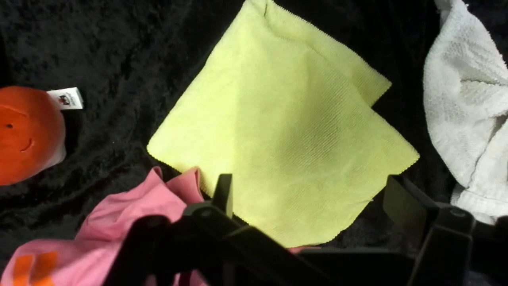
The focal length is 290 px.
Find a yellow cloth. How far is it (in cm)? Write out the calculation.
Location: (286, 118)
Edges: (202, 69), (379, 191)
Span in pixels = sqrt((379 - 202)**2 + (191 - 69)**2) = 215 px
Actual span ~ 18.4 cm
Distance from the camera = focal length * actual span / span in pixels = 290 * 18.4 / 215 = 24.8 cm
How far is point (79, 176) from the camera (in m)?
0.293
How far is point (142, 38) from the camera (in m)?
0.264
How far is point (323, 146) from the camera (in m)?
0.243
